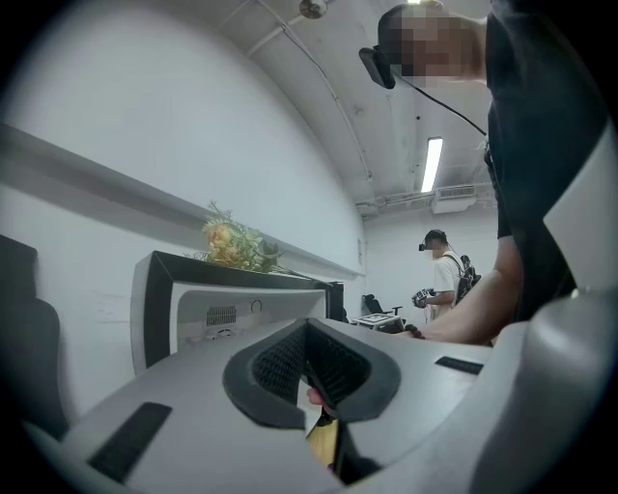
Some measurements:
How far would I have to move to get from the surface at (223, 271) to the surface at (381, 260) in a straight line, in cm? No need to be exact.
347 cm
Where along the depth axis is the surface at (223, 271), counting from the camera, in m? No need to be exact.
0.14 m
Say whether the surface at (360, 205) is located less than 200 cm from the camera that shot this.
no
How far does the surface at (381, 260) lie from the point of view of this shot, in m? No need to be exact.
3.11 m
